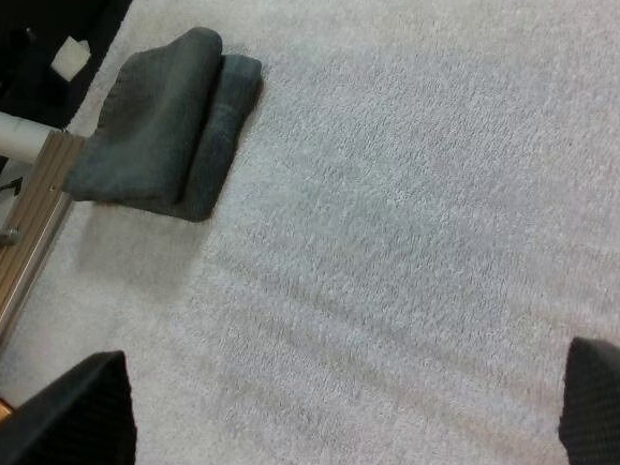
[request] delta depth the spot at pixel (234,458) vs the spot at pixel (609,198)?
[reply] 6.8 cm
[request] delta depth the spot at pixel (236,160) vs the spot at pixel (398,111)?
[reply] 7.4 cm
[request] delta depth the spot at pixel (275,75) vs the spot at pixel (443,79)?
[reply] 10.1 cm
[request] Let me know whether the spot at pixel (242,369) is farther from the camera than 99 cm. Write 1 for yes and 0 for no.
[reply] 0
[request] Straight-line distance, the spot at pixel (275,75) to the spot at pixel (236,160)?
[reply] 8.2 cm
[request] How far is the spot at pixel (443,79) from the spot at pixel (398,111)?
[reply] 3.8 cm
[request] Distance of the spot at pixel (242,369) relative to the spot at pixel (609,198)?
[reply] 26.1 cm
